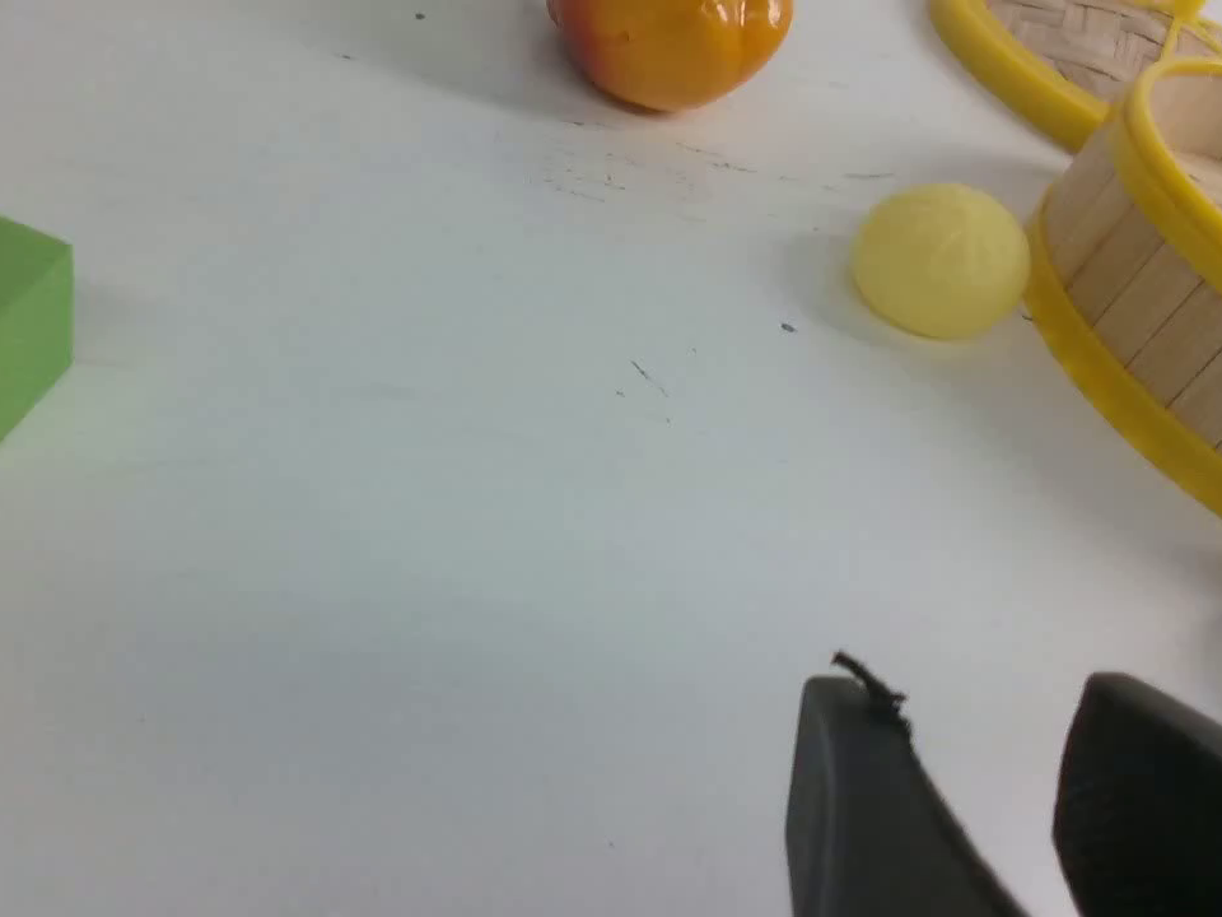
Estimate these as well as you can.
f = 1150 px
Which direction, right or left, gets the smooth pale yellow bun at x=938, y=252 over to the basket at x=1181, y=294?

Right.

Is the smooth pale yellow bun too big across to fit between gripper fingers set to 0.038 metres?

Yep.

